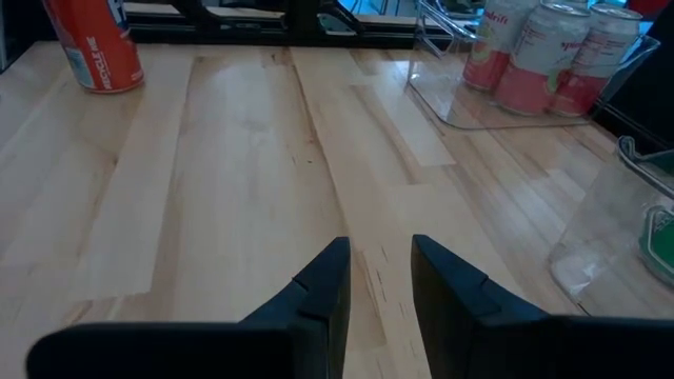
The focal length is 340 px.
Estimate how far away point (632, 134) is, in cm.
42.5
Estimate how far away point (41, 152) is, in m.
0.299
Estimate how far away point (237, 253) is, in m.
0.245
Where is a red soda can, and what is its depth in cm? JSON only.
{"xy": [488, 47], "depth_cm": 44.8}
